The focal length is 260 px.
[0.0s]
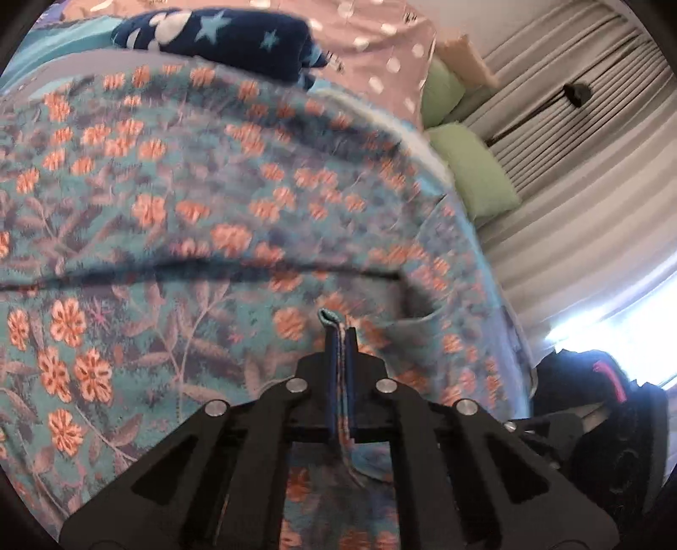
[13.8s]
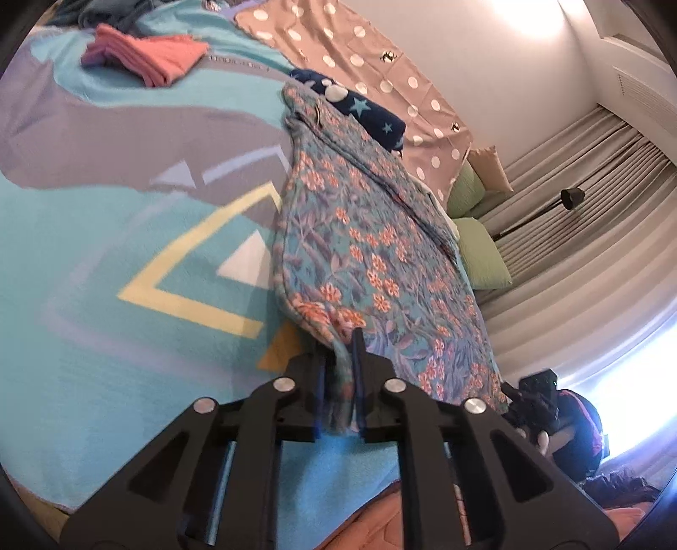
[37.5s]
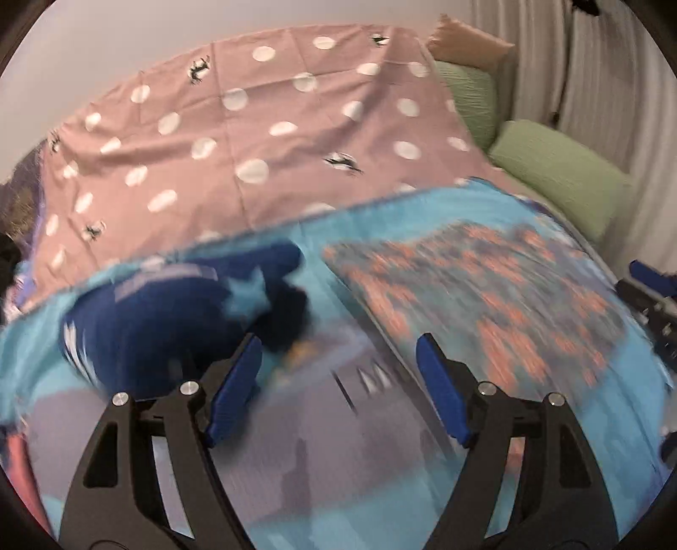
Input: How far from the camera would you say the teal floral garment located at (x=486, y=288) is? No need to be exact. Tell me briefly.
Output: 23 centimetres or so.
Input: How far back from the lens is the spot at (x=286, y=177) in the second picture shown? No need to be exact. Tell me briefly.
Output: 22 centimetres, roughly.
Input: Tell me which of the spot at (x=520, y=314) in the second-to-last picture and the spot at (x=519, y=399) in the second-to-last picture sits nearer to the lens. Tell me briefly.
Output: It's the spot at (x=519, y=399) in the second-to-last picture.
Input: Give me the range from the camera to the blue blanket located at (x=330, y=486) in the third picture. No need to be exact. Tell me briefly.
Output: Its depth is about 12 centimetres.
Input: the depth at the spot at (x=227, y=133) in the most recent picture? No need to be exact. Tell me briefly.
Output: It's 53 centimetres away.
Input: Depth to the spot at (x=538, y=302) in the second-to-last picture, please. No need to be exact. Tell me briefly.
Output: 120 centimetres, roughly.
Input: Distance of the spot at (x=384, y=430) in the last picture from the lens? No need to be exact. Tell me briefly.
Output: It's 15 centimetres away.
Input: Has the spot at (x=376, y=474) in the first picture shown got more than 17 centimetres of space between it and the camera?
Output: No
